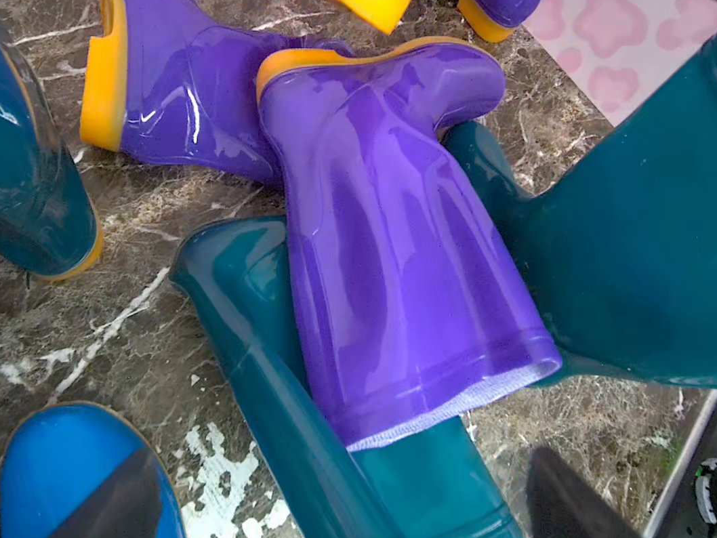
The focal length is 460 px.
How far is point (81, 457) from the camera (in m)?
0.264
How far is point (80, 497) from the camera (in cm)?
25.5
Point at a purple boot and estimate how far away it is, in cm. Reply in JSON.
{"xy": [425, 337], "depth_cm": 25.5}
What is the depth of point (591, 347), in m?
0.296
